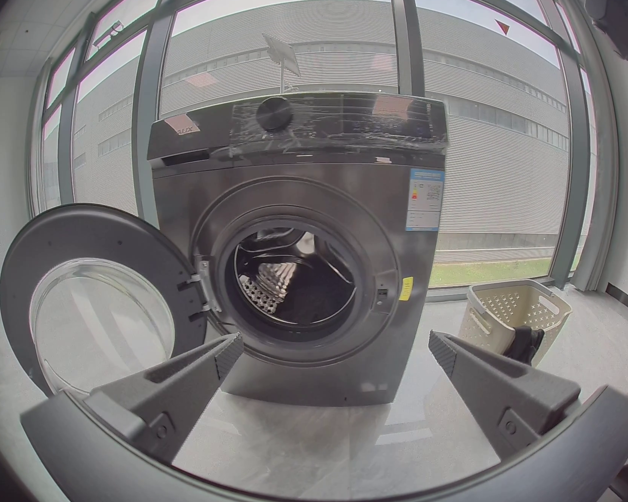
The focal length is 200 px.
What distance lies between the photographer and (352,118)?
0.27m

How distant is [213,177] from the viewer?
32.6cm

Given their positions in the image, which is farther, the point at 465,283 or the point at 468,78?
the point at 465,283

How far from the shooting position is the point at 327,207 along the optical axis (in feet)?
1.09

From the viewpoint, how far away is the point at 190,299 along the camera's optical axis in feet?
1.22

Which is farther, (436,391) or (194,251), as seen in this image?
(436,391)

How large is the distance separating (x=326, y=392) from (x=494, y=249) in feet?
4.00

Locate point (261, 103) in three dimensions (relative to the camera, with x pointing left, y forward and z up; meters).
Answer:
(0.093, 0.274, 0.245)

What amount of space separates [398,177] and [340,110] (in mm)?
144

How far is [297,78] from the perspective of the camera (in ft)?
2.40

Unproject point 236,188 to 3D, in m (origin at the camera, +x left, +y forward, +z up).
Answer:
(0.140, 0.331, 0.109)

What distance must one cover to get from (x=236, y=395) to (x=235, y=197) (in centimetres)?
66.2

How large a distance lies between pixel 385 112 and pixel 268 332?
20.68 inches

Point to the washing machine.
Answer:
(302, 250)

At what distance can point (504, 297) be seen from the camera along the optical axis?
55.5 cm

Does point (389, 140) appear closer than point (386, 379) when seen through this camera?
Yes

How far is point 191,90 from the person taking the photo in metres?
0.79

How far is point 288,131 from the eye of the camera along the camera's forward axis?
10.97 inches
